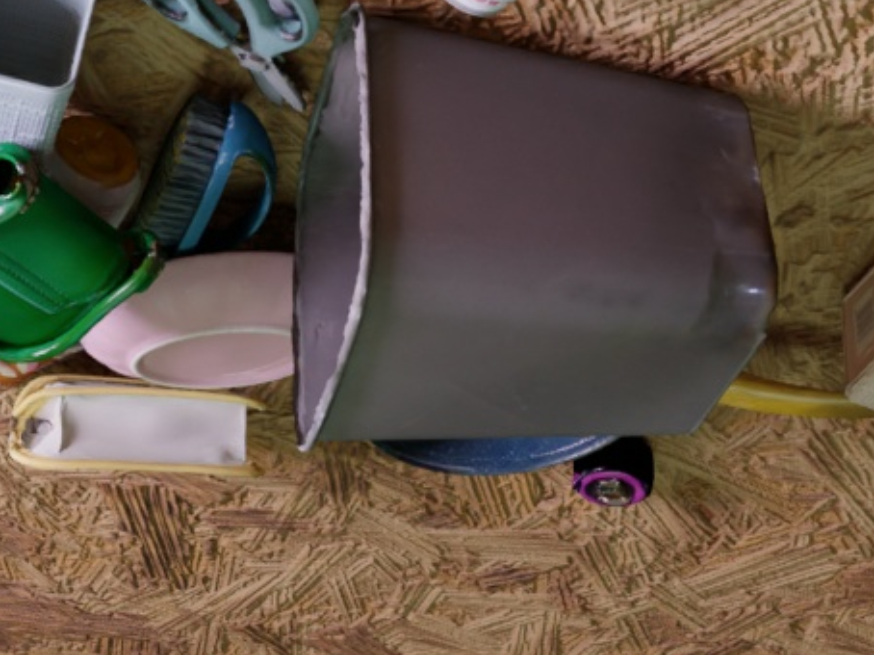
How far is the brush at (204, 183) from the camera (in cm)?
104.0
